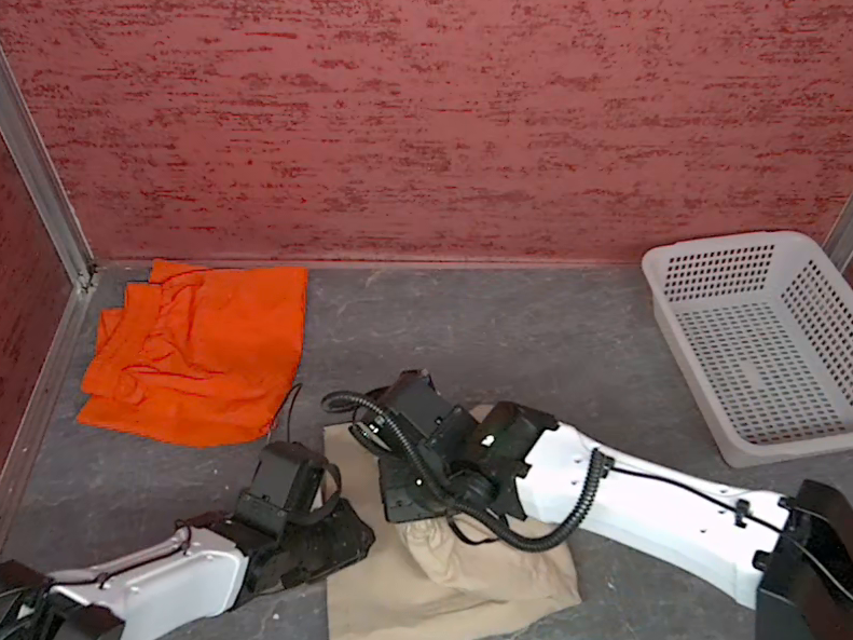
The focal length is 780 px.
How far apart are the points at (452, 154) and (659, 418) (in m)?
0.466
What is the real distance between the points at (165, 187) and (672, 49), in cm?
73.0
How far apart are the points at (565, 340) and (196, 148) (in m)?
0.598
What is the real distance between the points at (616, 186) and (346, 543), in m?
0.661
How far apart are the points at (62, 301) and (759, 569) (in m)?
1.112
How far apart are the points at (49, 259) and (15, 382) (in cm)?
21.5
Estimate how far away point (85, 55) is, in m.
0.992
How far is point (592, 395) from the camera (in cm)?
109.2
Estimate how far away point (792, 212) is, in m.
1.191
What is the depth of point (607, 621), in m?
0.891
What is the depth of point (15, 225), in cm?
110.3
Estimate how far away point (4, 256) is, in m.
1.063
